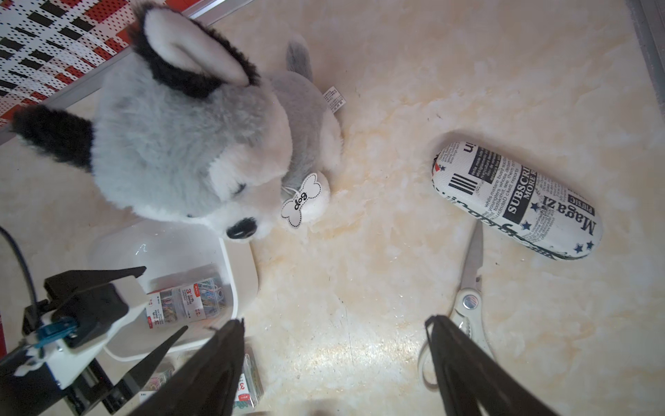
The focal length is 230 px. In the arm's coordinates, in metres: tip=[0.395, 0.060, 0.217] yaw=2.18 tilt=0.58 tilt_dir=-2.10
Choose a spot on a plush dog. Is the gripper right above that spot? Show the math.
Plush dog: pixel (199, 143)
Going straight down, the gripper lands at: (379, 257)
Error right in the image ~ -0.069 m
Error up in the image ~ 0.078 m
Image right, in the arm's axes = (cos(yaw), sin(yaw)) = (cos(2.18), sin(2.18)) = (-0.572, 0.820)
Image up, in the arm's axes = (-sin(yaw), cos(yaw)) = (-0.820, -0.572)
Move = error right * image right + error up * image up = -0.069 * (-0.572, 0.820) + 0.078 * (-0.820, -0.572) = (-0.024, -0.101) m
New position = tip + move = (0.395, 0.060) + (-0.024, -0.101) = (0.371, -0.041) m
Distance to move = sqrt((-0.024)**2 + (-0.101)**2) = 0.104 m
Lined up (within 0.02 m)? 0.104 >= 0.02, so no
